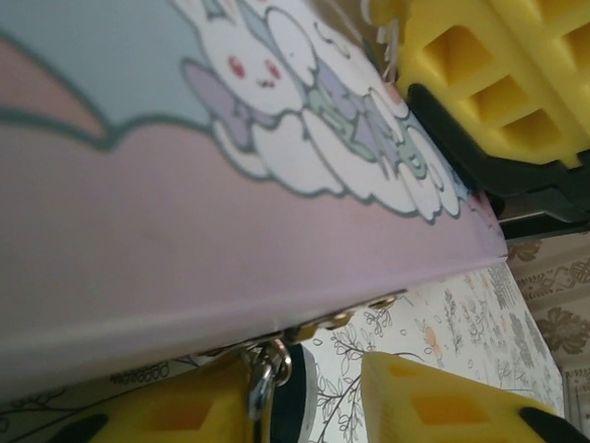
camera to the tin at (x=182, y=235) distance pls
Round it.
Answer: 3 cm.
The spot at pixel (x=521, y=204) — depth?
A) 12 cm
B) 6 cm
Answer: A) 12 cm
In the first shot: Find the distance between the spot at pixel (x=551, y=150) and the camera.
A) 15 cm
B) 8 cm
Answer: B) 8 cm
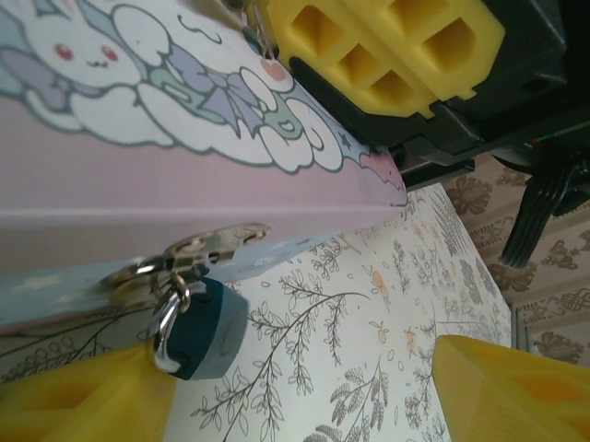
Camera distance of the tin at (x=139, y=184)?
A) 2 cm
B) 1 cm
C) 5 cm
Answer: C) 5 cm
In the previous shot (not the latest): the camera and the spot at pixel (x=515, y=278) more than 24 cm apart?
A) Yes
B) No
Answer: A) Yes
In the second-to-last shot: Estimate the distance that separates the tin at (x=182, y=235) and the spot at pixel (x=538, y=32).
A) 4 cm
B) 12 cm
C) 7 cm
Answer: C) 7 cm
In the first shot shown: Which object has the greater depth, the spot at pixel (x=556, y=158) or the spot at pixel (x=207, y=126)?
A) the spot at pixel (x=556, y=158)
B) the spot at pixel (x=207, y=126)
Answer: A) the spot at pixel (x=556, y=158)
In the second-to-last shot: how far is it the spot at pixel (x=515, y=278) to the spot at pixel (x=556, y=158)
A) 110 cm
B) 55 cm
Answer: B) 55 cm
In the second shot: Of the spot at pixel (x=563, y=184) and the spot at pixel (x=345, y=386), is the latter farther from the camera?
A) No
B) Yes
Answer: B) Yes
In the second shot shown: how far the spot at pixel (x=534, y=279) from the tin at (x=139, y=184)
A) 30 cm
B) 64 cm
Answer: B) 64 cm
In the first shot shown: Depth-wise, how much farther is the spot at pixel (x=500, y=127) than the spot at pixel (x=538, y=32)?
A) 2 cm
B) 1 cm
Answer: A) 2 cm
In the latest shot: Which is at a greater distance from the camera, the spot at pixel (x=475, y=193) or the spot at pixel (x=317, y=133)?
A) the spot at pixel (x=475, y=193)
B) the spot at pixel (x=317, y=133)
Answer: A) the spot at pixel (x=475, y=193)
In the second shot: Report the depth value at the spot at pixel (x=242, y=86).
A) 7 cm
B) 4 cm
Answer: A) 7 cm
